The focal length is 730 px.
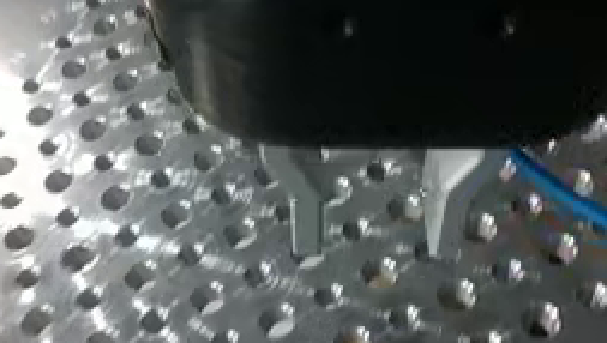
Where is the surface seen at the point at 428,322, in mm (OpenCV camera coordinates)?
(30, 37, 175)

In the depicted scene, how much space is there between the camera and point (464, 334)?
17.2 cm

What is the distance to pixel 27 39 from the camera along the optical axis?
0.258m

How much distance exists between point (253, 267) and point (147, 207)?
0.039 m

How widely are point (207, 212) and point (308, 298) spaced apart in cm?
4.1

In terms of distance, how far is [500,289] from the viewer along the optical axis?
178 millimetres

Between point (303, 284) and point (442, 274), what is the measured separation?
0.117 feet

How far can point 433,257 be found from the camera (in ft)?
0.604

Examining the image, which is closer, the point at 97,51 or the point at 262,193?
the point at 262,193

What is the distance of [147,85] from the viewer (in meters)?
0.237

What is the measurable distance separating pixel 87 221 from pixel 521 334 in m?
0.122

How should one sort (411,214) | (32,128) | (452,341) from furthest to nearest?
1. (32,128)
2. (411,214)
3. (452,341)

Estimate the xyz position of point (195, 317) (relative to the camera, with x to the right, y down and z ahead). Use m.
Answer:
(-0.028, 0.038, 0.186)

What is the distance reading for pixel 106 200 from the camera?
8.37 inches

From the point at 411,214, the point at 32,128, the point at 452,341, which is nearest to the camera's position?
the point at 452,341

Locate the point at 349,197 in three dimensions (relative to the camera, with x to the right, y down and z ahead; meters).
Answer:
(0.013, 0.007, 0.200)

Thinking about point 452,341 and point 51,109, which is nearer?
point 452,341

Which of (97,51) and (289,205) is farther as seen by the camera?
(97,51)

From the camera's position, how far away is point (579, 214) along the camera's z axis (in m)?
0.185

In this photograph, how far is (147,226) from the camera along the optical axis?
0.205m

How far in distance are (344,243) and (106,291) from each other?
0.065m

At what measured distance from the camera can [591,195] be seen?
18.8 cm

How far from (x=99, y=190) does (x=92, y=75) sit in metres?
0.047
